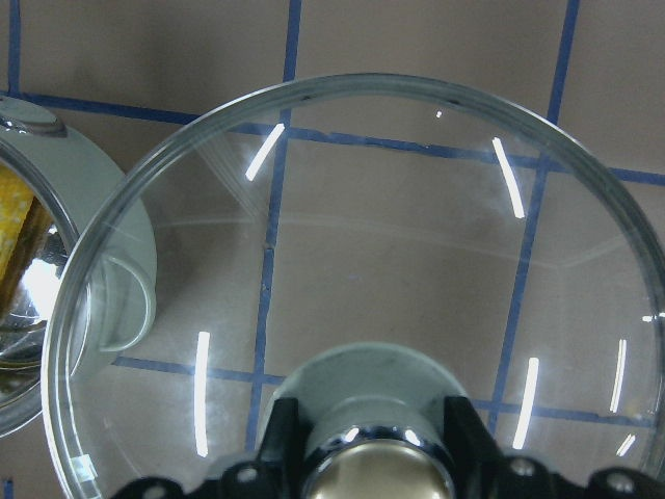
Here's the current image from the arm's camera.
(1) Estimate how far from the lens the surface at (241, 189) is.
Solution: Approximately 432mm.
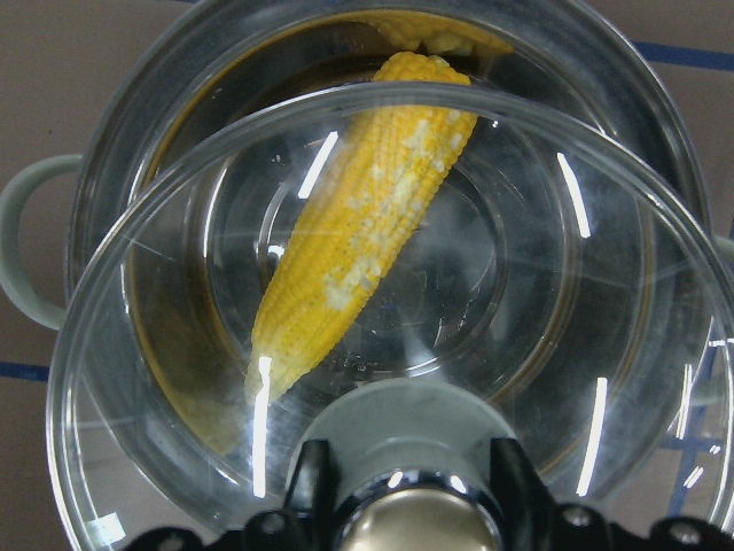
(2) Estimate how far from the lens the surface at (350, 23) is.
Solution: Approximately 206mm.
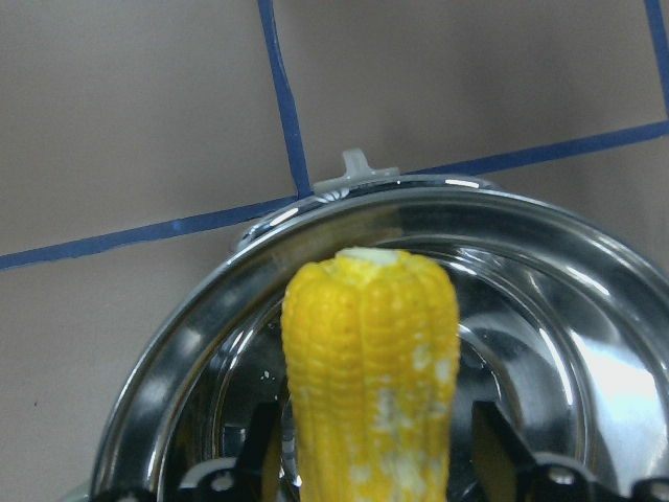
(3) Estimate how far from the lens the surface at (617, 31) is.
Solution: Approximately 303mm.
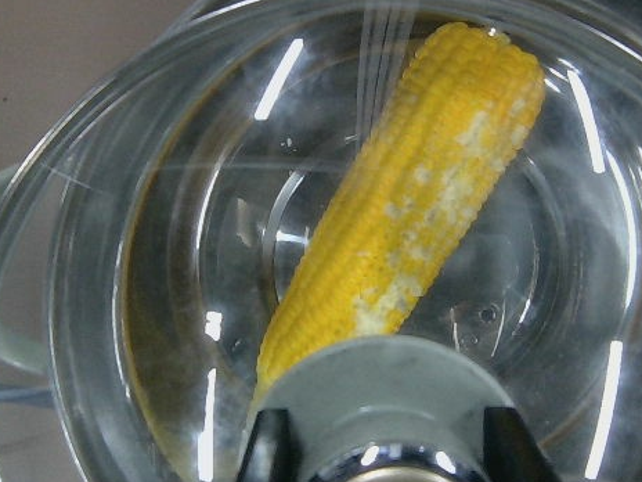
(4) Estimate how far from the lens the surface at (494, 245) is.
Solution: Approximately 285mm.
